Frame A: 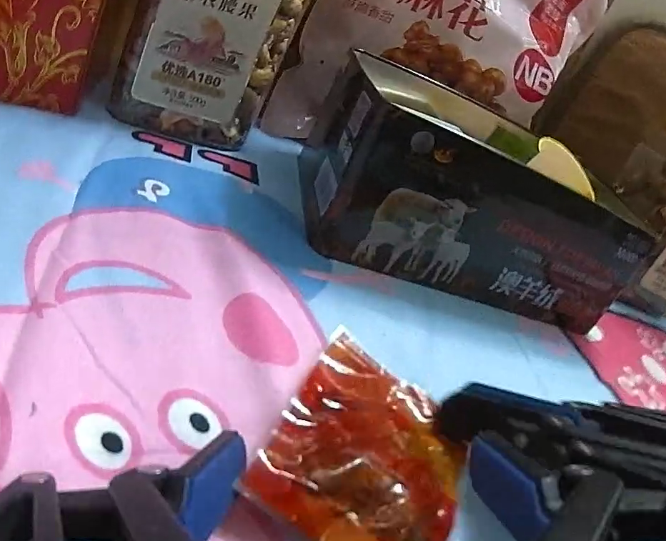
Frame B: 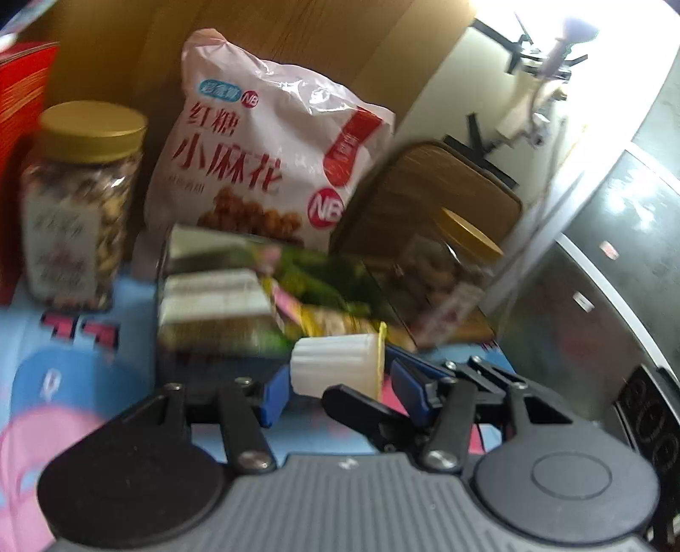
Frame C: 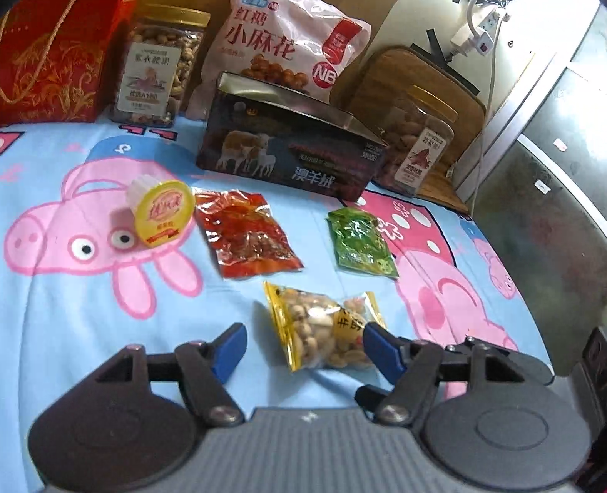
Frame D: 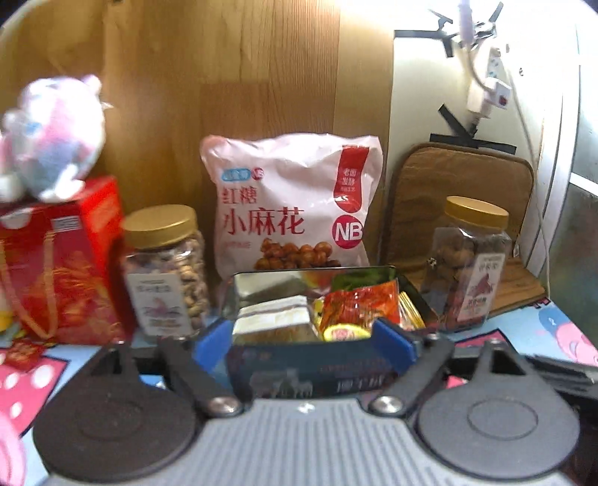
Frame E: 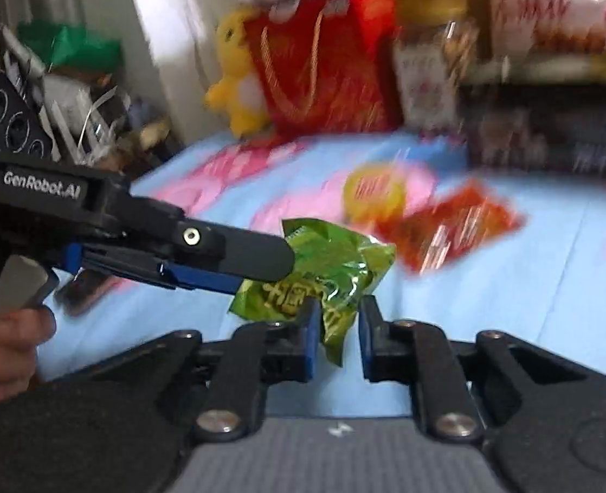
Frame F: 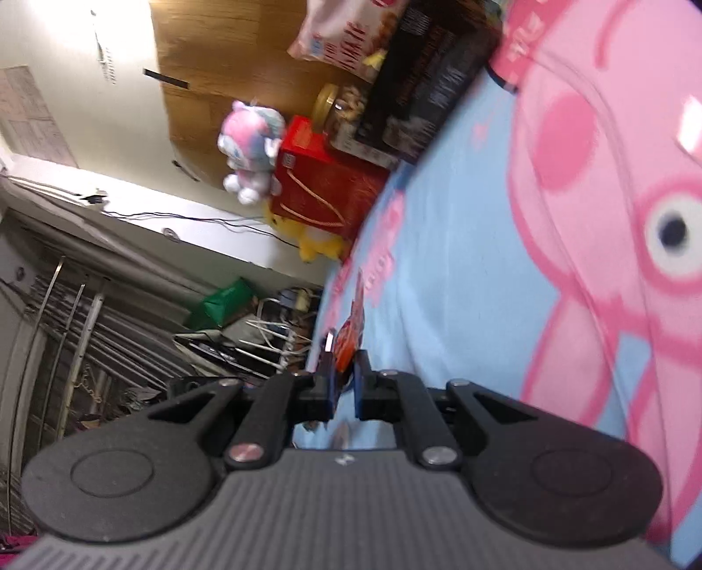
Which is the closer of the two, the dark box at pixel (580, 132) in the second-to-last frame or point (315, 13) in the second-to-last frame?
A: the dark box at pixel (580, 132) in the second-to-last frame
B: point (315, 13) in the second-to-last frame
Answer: A
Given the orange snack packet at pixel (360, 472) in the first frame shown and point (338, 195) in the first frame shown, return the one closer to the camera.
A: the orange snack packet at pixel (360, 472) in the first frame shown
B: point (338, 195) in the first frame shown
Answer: A
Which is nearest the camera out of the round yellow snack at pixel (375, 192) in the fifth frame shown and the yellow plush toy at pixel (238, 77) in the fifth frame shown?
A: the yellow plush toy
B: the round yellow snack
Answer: B
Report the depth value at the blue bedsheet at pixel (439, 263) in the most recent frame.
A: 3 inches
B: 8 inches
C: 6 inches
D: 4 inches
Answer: B
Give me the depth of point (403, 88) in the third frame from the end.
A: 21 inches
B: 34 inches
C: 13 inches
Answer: C
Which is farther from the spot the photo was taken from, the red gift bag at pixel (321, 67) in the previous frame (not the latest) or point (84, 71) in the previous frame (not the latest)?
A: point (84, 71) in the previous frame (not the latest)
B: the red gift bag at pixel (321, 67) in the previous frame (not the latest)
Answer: A
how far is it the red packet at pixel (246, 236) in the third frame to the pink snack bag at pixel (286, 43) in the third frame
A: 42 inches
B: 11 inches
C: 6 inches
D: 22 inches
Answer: B
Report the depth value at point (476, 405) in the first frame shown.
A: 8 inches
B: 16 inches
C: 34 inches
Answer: A
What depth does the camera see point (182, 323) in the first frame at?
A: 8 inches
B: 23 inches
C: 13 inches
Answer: A
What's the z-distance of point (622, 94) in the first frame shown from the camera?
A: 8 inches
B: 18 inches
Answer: B
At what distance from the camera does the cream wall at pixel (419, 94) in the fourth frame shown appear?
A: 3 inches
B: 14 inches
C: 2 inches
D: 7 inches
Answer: B
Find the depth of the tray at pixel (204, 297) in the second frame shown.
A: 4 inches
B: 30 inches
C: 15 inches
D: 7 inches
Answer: D
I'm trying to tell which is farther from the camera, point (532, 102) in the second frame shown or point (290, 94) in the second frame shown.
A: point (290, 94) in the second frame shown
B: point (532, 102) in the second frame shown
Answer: B
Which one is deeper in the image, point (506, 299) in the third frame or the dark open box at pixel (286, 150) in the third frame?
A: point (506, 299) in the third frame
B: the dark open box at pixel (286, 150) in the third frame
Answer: A
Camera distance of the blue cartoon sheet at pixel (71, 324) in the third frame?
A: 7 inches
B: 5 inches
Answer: B
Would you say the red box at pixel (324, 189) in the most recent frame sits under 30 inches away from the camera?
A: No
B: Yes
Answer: B
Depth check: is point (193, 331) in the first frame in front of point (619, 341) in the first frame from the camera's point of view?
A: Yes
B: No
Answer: A
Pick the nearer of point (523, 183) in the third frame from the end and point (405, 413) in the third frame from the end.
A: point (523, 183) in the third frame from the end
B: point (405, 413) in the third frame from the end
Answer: B
